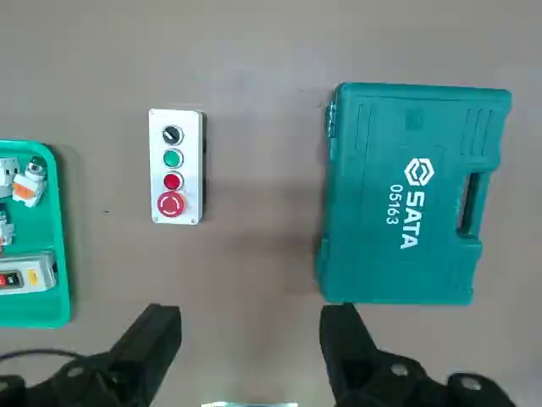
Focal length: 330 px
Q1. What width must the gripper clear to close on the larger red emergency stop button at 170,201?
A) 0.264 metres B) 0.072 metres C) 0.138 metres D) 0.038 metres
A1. D)

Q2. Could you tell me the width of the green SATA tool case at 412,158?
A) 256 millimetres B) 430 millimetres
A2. A)

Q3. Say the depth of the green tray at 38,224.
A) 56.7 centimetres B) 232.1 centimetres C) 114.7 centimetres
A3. A)

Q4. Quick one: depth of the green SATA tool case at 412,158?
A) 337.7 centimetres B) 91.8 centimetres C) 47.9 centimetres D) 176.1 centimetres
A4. C)

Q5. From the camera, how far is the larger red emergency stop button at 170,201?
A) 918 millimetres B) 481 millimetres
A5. B)

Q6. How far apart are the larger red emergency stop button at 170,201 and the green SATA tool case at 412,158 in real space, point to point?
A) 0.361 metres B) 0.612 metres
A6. A)

